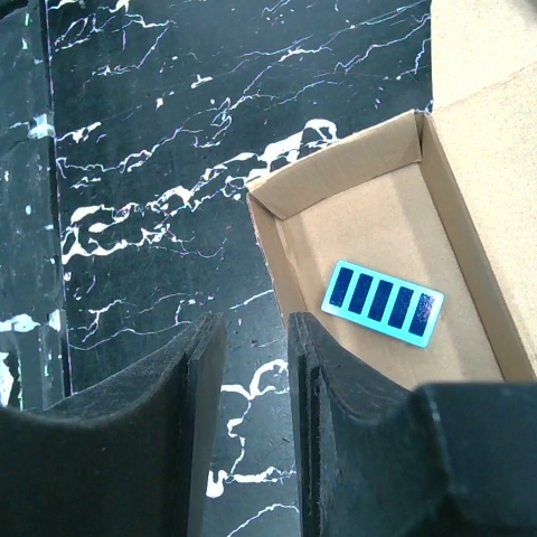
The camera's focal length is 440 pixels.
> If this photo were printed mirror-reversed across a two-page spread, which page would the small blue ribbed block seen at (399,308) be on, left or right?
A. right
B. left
B.
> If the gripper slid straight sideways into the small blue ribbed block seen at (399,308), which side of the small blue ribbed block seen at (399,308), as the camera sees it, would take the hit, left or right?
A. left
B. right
A.
